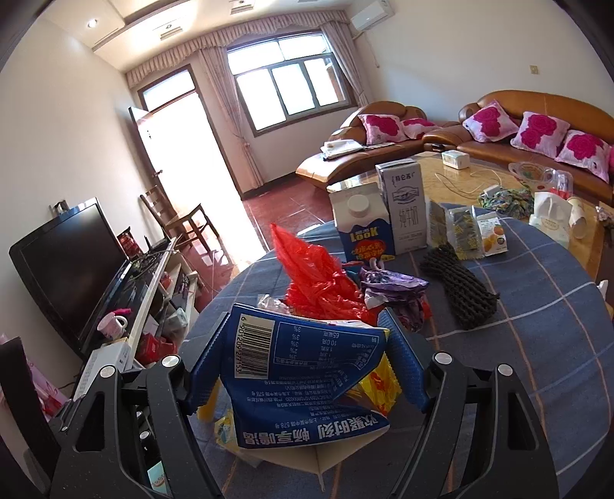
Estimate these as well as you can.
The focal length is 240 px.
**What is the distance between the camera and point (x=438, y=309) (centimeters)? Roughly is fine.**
23

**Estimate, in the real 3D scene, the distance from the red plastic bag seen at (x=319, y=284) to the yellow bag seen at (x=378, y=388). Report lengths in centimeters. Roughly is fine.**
11

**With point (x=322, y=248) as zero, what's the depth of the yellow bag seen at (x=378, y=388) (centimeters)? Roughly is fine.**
-12

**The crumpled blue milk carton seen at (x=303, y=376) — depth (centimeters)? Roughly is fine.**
9

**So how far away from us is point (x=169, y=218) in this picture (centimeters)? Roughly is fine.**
226

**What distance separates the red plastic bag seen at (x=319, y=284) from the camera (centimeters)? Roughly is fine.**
22

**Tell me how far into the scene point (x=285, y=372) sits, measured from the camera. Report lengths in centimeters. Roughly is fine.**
9

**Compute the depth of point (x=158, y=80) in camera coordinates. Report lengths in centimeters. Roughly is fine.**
229

